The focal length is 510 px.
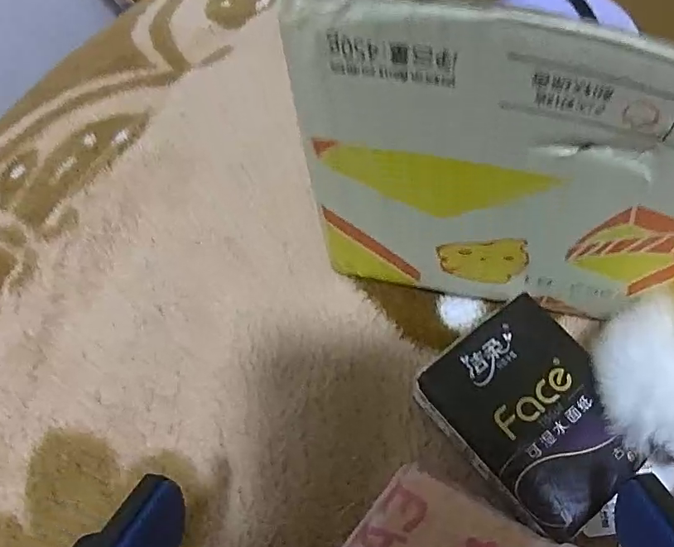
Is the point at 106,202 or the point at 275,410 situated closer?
the point at 275,410

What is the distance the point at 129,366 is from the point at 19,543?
0.263 ft

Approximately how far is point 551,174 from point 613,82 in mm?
31

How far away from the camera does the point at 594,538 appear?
124 mm

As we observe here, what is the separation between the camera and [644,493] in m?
0.08

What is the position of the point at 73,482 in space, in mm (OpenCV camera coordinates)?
(-95, 69, 151)

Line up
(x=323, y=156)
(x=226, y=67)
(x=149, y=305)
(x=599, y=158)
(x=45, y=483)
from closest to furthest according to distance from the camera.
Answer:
(x=599, y=158) < (x=323, y=156) < (x=45, y=483) < (x=149, y=305) < (x=226, y=67)

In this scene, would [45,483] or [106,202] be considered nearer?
[45,483]

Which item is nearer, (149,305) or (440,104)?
(440,104)

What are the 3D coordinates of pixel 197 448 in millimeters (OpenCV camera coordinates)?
(-46, 55, 155)

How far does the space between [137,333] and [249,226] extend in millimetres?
60

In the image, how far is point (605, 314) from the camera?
0.15m

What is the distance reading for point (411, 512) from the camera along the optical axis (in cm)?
12.5

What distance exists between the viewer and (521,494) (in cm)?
12.0

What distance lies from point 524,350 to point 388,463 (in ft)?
0.17

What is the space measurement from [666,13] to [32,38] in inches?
45.32

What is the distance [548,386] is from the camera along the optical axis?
0.433ft

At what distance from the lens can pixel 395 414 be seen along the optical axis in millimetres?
154

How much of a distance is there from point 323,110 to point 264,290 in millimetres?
86

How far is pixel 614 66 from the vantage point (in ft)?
0.25

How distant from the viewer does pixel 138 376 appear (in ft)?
0.56

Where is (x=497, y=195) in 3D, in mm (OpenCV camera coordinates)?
(39, -20, 120)

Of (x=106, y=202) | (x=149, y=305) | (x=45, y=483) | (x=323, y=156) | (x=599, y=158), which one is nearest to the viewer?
(x=599, y=158)
